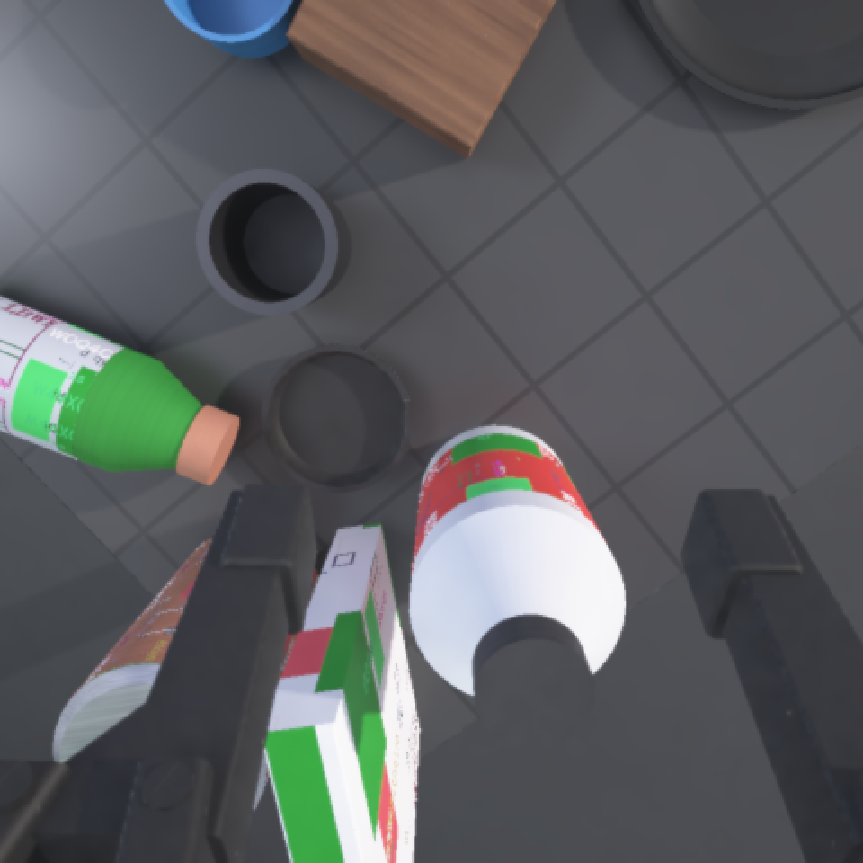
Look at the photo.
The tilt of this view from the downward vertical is 13 deg.
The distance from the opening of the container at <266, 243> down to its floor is 4.4 centimeters.
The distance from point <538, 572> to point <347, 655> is 6.4 centimeters.
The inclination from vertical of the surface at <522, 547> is 33 deg.
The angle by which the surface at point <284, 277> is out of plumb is 90 deg.
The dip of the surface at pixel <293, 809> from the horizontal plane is 0 deg.
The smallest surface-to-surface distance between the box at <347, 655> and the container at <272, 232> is 9.9 centimeters.
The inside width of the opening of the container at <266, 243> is 4.1 centimeters.
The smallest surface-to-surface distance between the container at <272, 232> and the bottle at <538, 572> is 8.0 centimeters.
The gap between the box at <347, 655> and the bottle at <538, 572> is 1.8 centimeters.
